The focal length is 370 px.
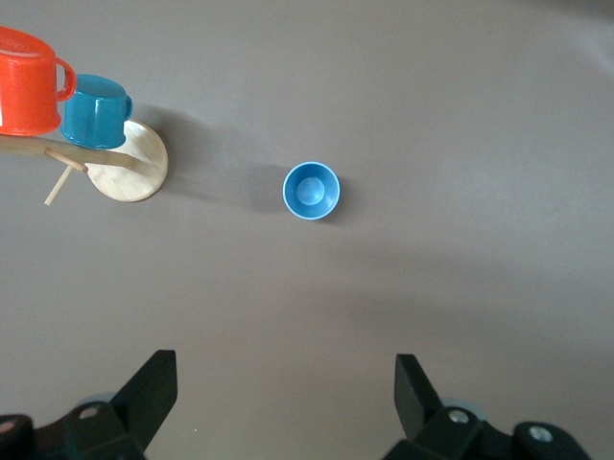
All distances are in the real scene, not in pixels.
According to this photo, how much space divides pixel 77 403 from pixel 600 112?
1021 mm

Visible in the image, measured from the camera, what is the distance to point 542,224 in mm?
628

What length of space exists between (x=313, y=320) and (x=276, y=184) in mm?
240

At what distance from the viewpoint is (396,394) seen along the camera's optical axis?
151 millimetres

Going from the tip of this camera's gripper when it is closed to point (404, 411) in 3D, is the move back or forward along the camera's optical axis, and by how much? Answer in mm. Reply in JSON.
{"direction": "back", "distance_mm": 30}

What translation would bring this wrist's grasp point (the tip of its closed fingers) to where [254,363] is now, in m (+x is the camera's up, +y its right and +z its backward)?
(-0.165, -0.086, -0.484)

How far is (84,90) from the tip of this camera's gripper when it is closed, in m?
0.440

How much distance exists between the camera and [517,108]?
1.982ft

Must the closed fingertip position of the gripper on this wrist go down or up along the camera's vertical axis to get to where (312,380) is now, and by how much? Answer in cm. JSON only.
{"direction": "down", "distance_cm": 19.7}

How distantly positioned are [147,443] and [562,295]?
0.718 m

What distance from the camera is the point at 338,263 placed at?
63.0cm

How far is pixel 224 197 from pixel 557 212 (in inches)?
22.18

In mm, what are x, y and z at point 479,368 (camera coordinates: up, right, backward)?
(-240, 301, -658)

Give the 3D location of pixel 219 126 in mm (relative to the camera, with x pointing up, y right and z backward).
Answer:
(173, -146, -599)

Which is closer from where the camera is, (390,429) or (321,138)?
(321,138)

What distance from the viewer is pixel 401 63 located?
59.2 centimetres

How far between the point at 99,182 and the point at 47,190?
0.097 metres

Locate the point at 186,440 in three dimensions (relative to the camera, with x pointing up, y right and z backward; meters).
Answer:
(-0.372, -0.222, -0.664)

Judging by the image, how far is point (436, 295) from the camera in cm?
64.0

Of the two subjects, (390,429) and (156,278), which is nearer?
(156,278)

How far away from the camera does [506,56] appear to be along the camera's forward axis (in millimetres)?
594

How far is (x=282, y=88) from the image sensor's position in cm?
59.4

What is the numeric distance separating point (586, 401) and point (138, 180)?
872 millimetres

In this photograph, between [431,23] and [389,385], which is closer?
[431,23]

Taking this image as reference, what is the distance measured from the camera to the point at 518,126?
0.608 metres
